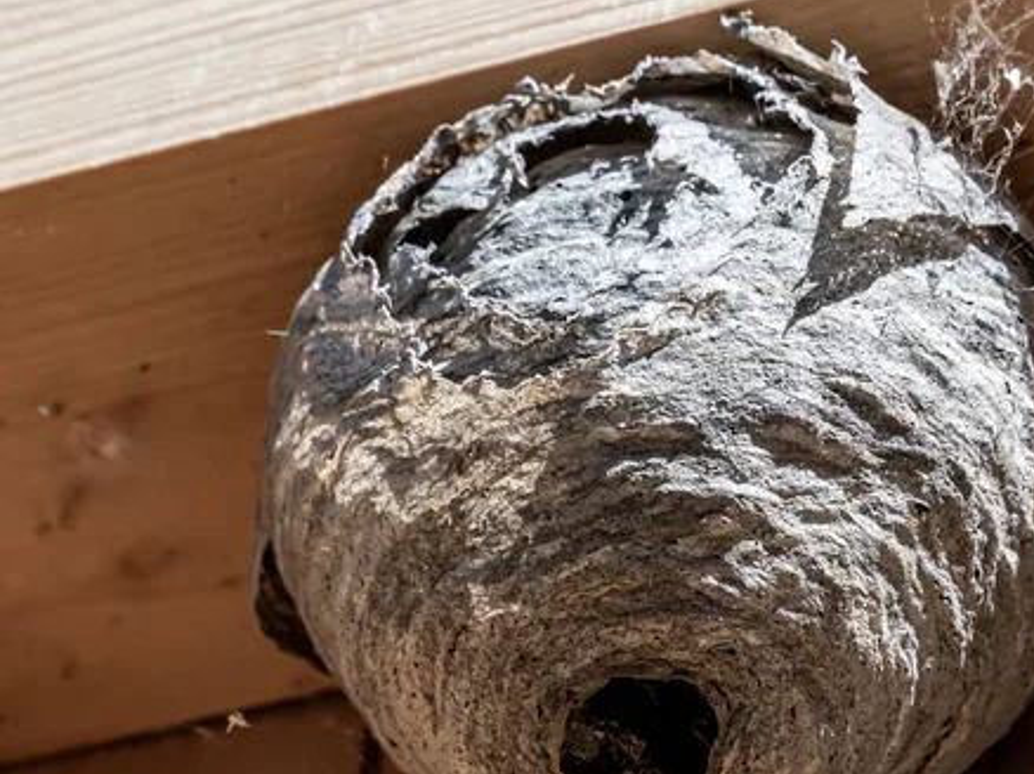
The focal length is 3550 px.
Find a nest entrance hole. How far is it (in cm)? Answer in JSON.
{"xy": [640, 744], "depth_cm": 50.8}
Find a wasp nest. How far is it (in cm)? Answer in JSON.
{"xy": [683, 468], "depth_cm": 51.0}
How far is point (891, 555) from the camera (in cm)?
51.6
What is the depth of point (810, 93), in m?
0.57
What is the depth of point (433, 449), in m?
0.52
